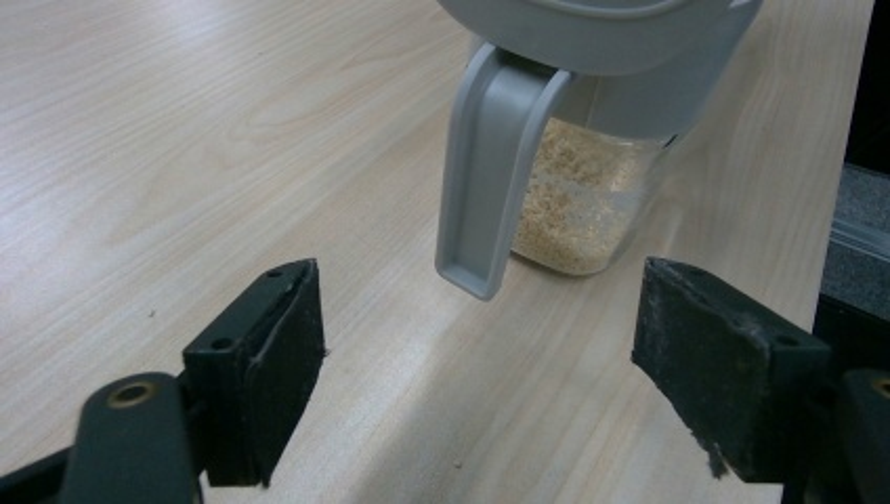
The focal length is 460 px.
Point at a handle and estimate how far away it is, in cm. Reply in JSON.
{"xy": [511, 91], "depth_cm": 10.6}
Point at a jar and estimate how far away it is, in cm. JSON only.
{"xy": [595, 173], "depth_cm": 14.0}
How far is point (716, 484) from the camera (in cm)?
13.5
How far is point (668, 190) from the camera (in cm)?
21.6
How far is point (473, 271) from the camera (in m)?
0.140
